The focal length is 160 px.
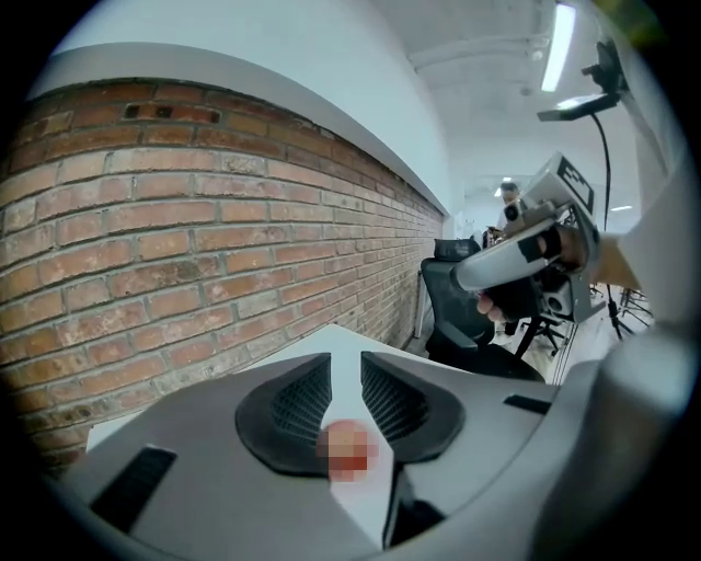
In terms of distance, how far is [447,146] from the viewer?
77.35 inches

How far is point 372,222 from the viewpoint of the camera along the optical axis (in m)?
0.759

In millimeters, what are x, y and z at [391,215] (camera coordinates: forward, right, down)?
(906, 249, -351)

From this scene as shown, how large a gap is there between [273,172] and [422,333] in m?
1.917

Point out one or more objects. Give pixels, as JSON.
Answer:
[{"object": "apple", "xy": [347, 448]}, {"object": "brick wall", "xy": [165, 242]}]

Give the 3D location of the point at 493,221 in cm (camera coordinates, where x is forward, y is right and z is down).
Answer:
(272.8, 306.5, -114.0)

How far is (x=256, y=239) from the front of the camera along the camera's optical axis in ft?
1.190

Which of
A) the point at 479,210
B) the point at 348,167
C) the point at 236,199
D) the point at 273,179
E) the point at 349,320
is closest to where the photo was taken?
the point at 236,199

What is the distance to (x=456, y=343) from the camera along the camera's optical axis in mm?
469

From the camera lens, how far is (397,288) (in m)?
1.086

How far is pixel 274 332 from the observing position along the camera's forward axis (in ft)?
1.387

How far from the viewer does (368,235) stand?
0.738m

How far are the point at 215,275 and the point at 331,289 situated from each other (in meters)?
0.369

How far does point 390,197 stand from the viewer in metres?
0.877

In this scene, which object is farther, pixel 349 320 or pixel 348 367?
pixel 349 320

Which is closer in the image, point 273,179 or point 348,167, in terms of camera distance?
point 273,179

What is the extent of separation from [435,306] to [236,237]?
97.9 centimetres

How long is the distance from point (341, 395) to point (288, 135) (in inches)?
26.46
